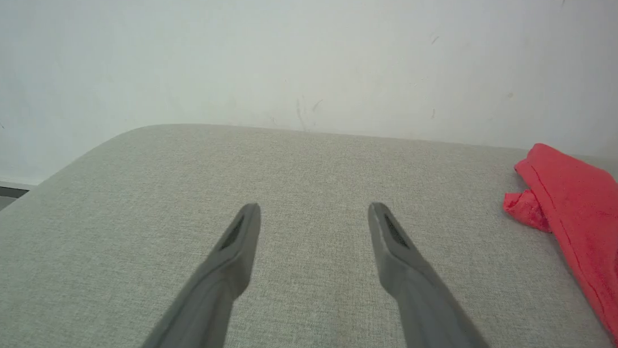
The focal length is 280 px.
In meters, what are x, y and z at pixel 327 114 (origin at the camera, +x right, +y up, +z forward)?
(0.037, 0.120, 0.569)

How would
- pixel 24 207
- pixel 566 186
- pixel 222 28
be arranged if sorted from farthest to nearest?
pixel 222 28
pixel 24 207
pixel 566 186

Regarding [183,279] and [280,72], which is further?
[280,72]

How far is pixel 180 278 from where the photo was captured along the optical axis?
204 millimetres

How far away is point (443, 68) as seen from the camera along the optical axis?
474mm

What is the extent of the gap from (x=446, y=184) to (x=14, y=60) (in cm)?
93.5

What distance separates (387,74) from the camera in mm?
500

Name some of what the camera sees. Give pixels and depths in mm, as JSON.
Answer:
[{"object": "garment", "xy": [586, 212], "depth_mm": 201}]

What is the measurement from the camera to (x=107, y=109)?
0.67m

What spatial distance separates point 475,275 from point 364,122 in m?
0.41

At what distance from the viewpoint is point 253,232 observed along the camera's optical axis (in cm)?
9.3

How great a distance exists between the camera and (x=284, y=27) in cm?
48.9

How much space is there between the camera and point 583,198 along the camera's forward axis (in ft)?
0.69

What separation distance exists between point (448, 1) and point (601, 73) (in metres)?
0.29

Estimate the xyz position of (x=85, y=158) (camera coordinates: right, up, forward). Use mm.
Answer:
(-305, 20, 387)

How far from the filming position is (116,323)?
18.1 centimetres

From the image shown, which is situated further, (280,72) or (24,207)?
(280,72)

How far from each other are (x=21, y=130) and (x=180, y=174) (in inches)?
31.14
